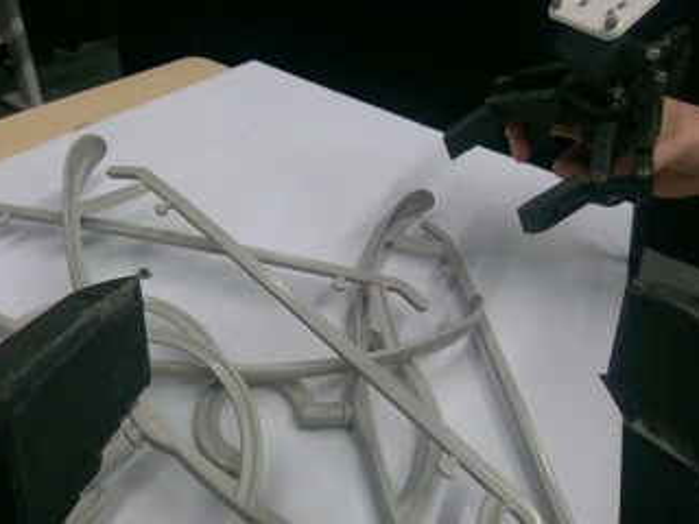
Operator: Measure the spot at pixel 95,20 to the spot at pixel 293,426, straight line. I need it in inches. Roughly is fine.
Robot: 102 inches
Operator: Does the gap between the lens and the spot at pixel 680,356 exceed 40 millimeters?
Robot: yes
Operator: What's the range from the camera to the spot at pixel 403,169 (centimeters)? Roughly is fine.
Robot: 49 centimeters
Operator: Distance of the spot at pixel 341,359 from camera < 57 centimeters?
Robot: yes
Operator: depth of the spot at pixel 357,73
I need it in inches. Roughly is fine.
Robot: 43 inches
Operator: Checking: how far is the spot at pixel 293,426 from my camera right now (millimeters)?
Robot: 260 millimeters
